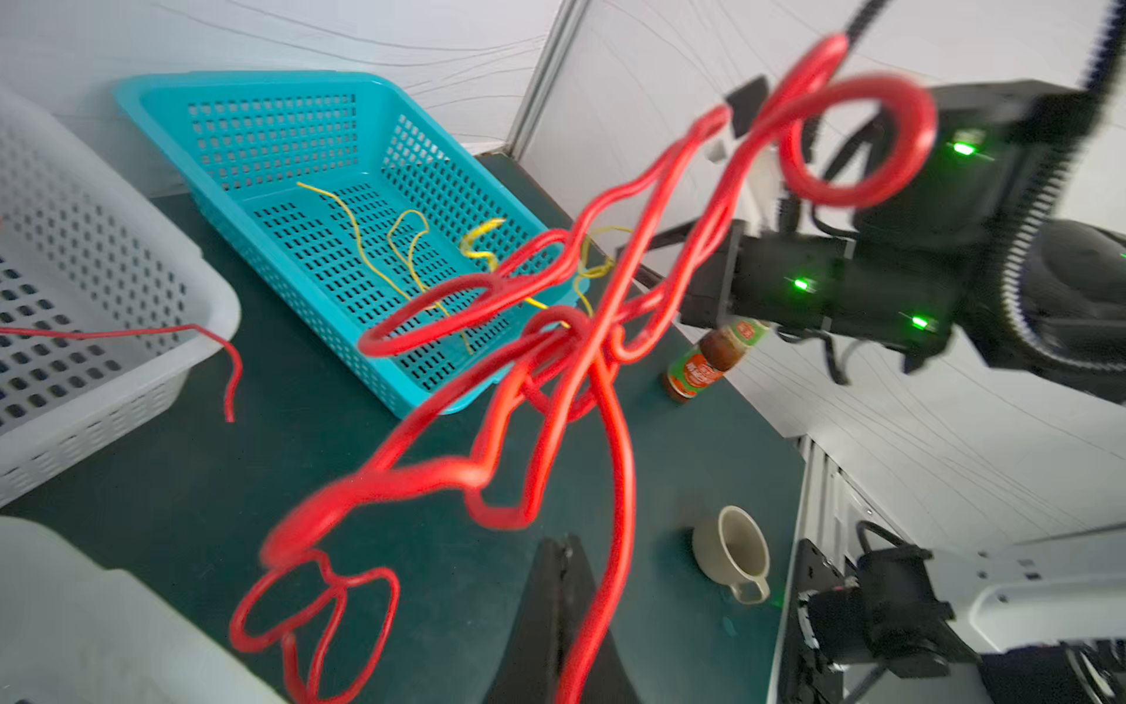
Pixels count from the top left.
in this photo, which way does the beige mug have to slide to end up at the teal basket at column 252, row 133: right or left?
left
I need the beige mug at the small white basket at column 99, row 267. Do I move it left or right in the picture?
left
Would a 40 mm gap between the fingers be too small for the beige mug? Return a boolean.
True
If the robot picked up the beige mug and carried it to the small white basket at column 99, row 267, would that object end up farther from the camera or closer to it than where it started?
closer
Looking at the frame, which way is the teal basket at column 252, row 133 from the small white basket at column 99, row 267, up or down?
up
